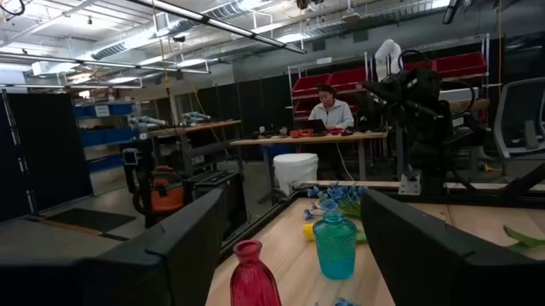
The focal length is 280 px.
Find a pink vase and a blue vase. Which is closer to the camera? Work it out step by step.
Pink vase: pixel (254, 290), depth ≈ 34.0 cm
Blue vase: pixel (335, 230), depth ≈ 42.6 cm
Compare the depths: 34.0 < 42.6
Closer to the camera: pink vase
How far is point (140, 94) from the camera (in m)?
4.959
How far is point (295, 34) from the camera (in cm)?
454.9
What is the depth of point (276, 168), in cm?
273.1
